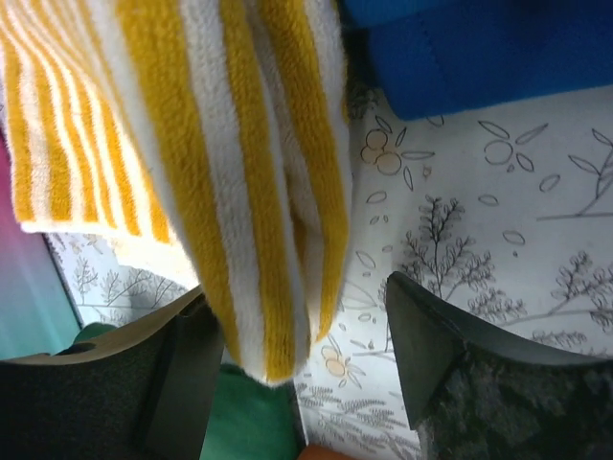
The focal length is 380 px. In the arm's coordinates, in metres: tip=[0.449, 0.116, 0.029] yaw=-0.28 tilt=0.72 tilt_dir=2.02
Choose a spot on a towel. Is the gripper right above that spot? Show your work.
Towel: at (170, 122)
Where the gripper would land: (308, 281)
Error right in the image ≈ 0.009 m, ignoring height (the point only appears left of the landing spot because of the viewpoint)
Error up in the image ≈ 0.065 m
Image right, in the arm's axes = (cos(yaw), sin(yaw)) = (cos(-0.28), sin(-0.28)) = (0.961, -0.276)
Image up, in the arm's axes = (-sin(yaw), cos(yaw)) = (0.276, 0.961)
Move = error right × image right + error up × image up = 0.009 × (0.961, -0.276) + 0.065 × (0.276, 0.961) = (0.027, 0.060) m
Goal = tip + move = (0.449, 0.116) + (0.027, 0.060) = (0.476, 0.176) m
Length of the move = √(0.027² + 0.060²) = 0.066 m
Lined up (within 0.02 m)? 0.066 ≥ 0.02, so no
